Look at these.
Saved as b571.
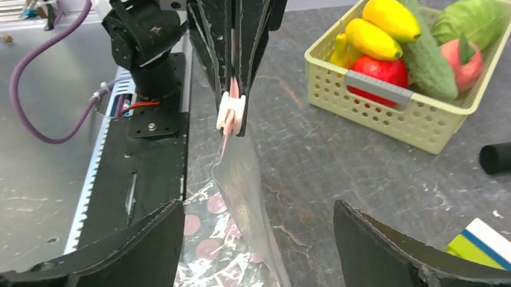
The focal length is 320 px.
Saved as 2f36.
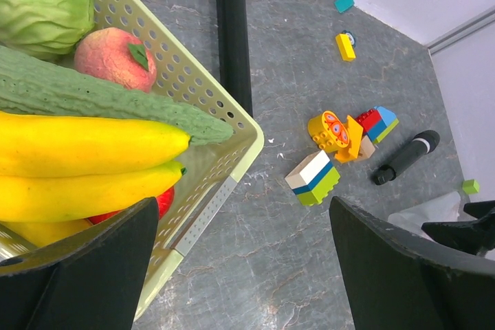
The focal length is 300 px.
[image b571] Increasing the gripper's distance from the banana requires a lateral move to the left.
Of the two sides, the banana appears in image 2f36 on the left.
